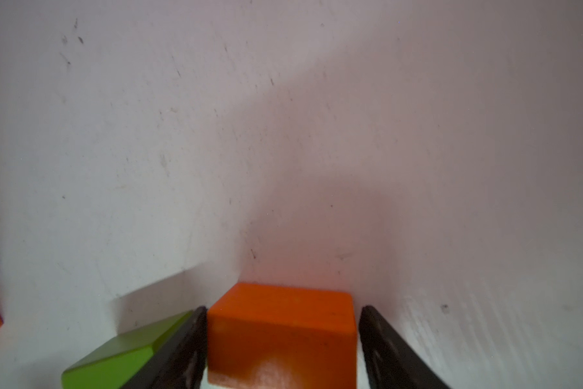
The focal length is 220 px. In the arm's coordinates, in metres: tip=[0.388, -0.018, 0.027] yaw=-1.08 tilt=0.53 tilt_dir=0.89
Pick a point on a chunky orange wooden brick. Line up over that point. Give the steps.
Chunky orange wooden brick: at (279, 323)
Going straight down, the gripper lands at: (289, 318)
Error right in the picture ≈ -0.001 m
Error up in the picture ≈ 0.004 m
Picture right, in the arm's axes = (cos(yaw), sin(yaw)) = (cos(-1.08), sin(-1.08)) = (0.471, -0.882)
Picture up, in the arm's axes = (-sin(yaw), cos(yaw)) = (0.882, 0.471)
Move = error right × picture right + error up × picture up = -0.001 × (0.471, -0.882) + 0.004 × (0.882, 0.471) = (0.003, 0.003) m
Goal = tip + move = (0.388, -0.018) + (0.003, 0.003) = (0.391, -0.015) m
Length of the move = √(0.003² + 0.003²) = 0.004 m
Lined up already (within 0.02 m)? 0.004 < 0.02, so yes
